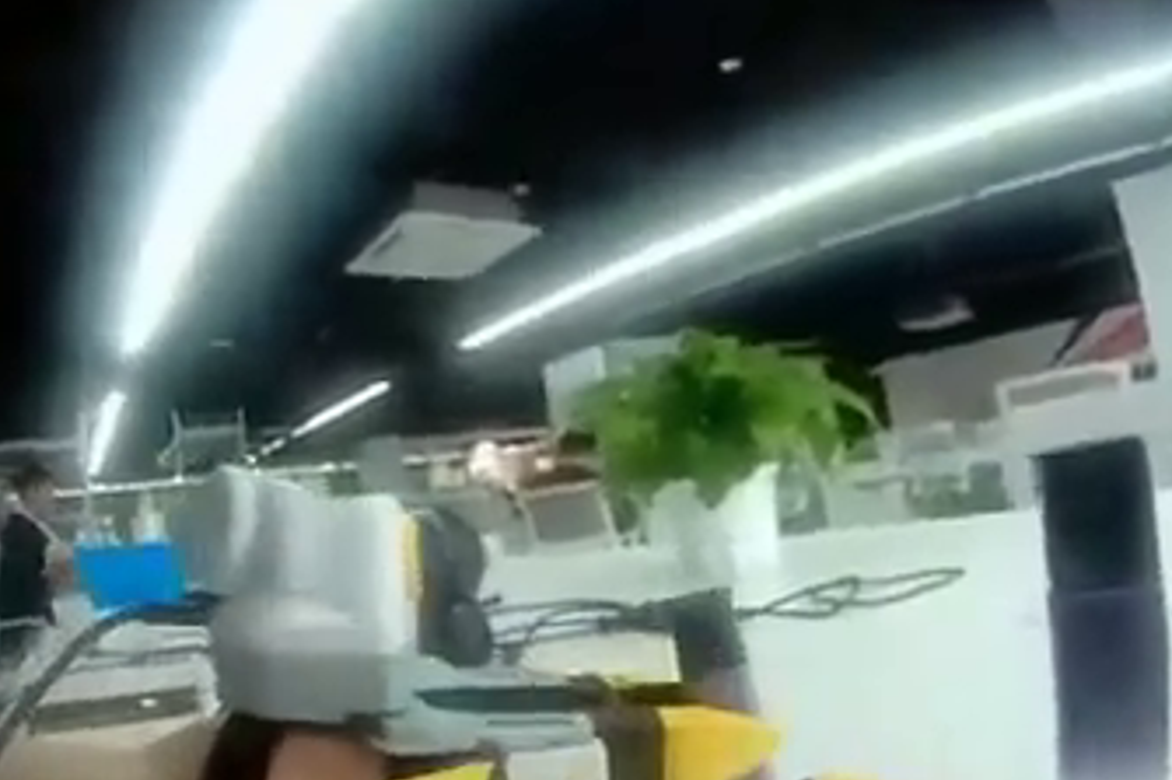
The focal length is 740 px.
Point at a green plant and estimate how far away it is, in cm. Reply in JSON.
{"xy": [711, 410], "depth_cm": 87.9}
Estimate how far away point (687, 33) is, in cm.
271.3
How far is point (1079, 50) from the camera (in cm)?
289.4
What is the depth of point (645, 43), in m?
2.755
